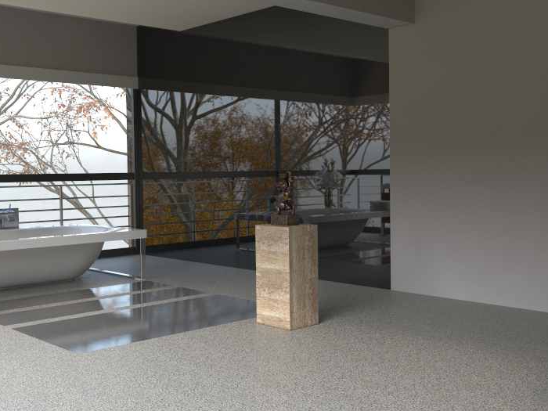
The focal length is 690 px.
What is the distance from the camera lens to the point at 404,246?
616 centimetres

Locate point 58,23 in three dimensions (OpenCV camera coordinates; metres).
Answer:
(-2.60, -2.19, 8.19)

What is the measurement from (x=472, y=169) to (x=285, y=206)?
1732 millimetres

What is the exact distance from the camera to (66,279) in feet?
22.4

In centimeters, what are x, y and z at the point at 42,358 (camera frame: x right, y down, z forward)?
(-135, 89, 400)

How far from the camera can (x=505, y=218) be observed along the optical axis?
548 cm

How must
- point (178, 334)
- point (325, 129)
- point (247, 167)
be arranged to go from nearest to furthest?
point (178, 334) → point (325, 129) → point (247, 167)

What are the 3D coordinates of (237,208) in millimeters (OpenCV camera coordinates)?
(-406, 34, 7700)

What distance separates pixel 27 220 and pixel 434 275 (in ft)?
19.6

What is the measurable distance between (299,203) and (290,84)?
3.97ft

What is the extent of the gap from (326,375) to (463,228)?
2.52 m

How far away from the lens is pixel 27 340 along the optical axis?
444 cm

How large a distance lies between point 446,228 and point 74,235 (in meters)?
3.32

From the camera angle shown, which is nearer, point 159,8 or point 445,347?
point 445,347

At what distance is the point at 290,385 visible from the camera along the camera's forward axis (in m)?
3.50

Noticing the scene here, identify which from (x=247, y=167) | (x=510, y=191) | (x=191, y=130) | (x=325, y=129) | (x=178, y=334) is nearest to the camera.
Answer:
(x=178, y=334)

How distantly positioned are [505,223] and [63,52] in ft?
18.1

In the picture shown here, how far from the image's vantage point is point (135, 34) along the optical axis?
8.96m

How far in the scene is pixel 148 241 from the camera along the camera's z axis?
8.97m

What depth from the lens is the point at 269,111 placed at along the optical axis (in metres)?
7.27

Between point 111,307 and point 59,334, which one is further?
point 111,307

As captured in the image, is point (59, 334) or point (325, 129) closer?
point (59, 334)

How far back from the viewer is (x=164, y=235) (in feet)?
28.6
